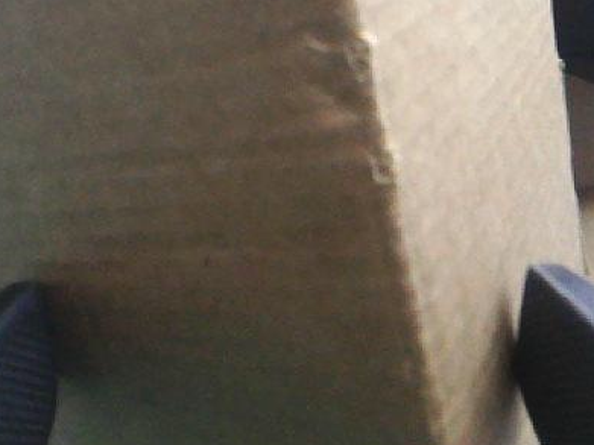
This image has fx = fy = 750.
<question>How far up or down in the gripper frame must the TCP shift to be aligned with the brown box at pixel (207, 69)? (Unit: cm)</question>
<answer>4.7 cm up</answer>
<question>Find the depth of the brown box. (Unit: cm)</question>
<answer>About 8.9 cm</answer>
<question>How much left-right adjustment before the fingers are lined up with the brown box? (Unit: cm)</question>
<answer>1.0 cm left</answer>
